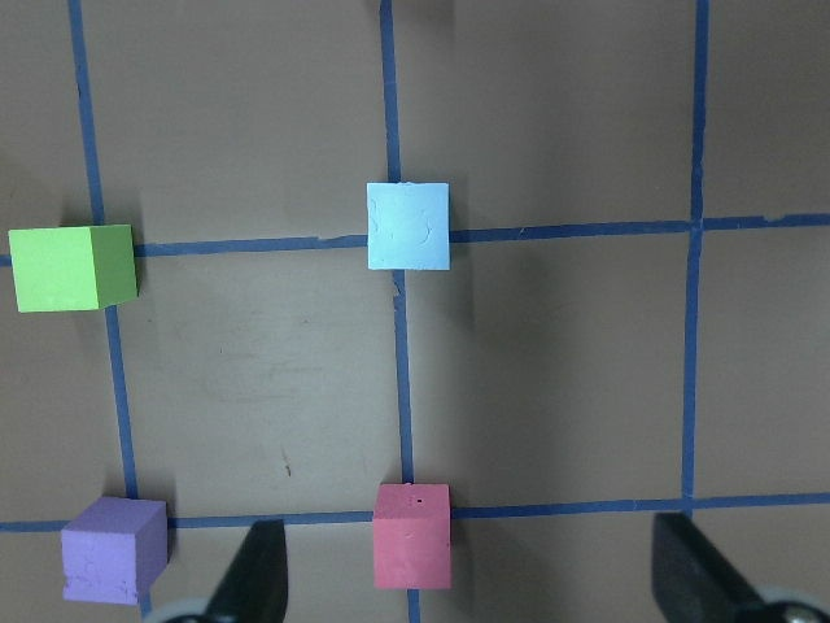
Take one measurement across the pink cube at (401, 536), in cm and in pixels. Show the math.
Actual size ≈ 6.0 cm
Opposite edges: (374, 536), (449, 536)
Size in pixels = 449 − 374 = 75 px
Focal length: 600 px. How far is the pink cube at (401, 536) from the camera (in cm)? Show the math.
Distance from the camera = focal length × actual size ÷ size in pixels = 600 × 6.0 ÷ 75 = 48.0 cm
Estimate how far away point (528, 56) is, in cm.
46.7
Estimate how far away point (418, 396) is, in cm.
51.1
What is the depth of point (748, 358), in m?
0.501
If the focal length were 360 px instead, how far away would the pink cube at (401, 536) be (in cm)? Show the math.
Distance from the camera = focal length × actual size ÷ size in pixels = 360 × 6.0 ÷ 75 = 28.8 cm
